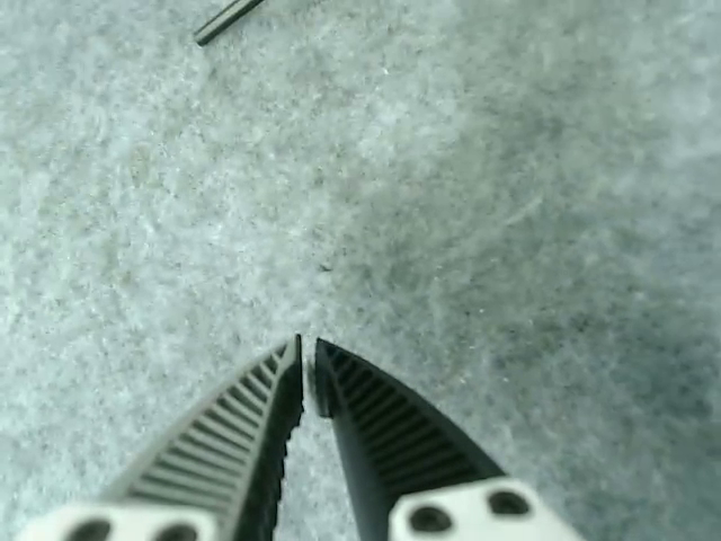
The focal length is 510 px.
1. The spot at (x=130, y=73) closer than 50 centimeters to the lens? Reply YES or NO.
YES
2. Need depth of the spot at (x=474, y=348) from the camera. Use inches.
5.8
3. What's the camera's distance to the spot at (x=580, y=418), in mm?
137
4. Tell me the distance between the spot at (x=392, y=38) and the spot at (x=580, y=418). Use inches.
5.0
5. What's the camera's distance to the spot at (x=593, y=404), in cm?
13.7
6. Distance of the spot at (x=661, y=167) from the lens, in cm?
13.5
